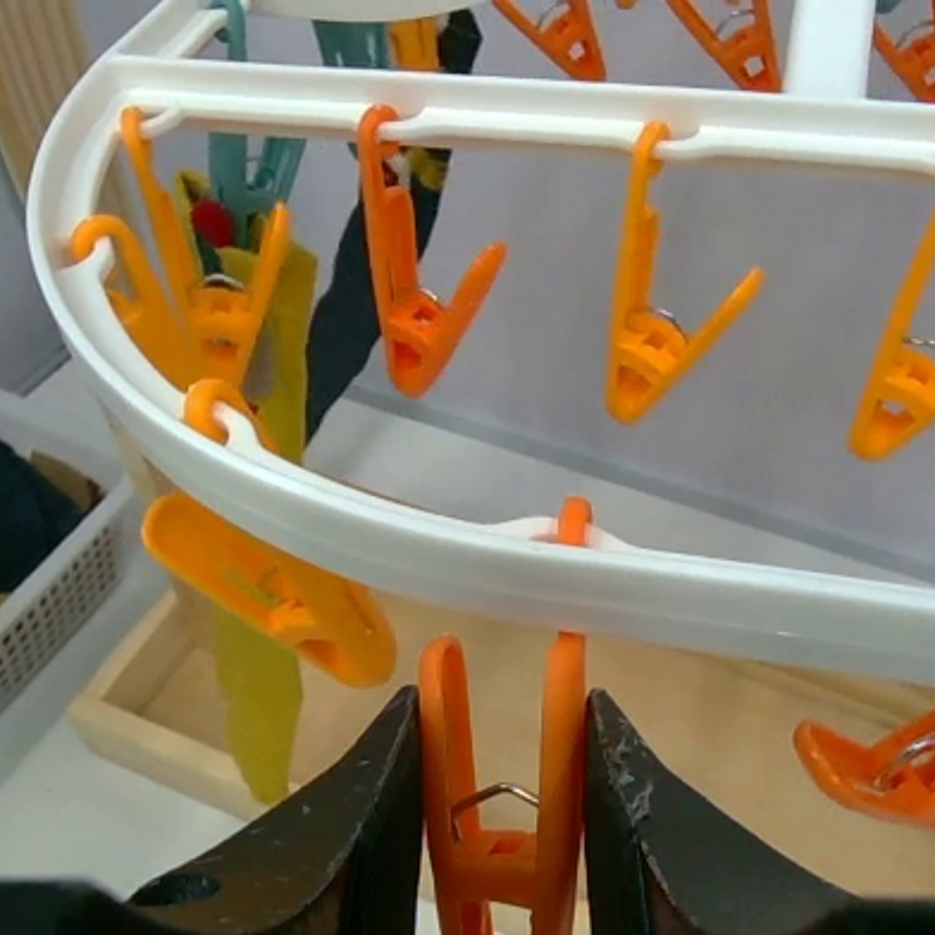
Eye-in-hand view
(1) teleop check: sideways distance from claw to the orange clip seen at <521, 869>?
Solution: In the left-right direction, the orange clip seen at <521, 869> is displaced from the claw by 0.1 inches to the right.
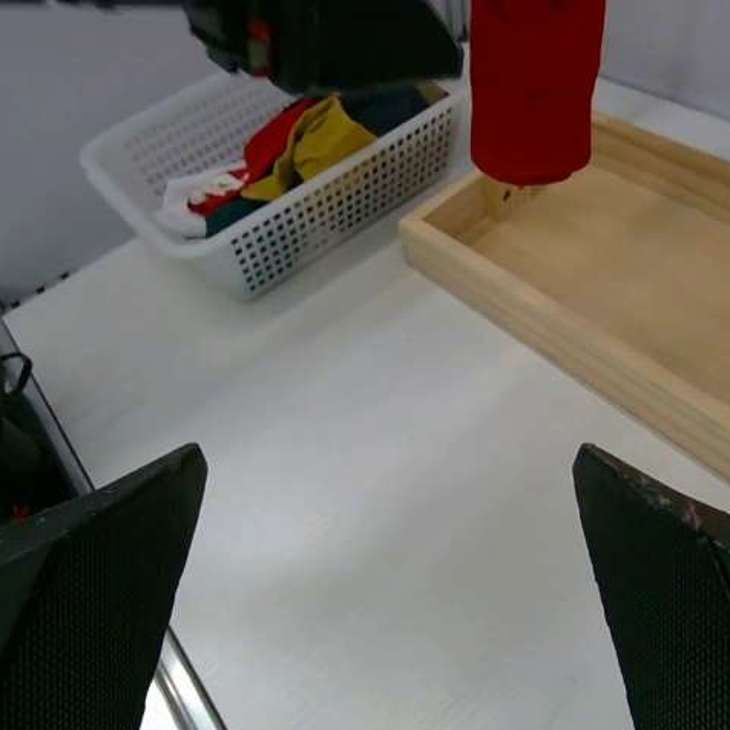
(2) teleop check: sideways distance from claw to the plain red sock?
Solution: In the left-right direction, the plain red sock is displaced from the claw by 2.8 inches to the right.
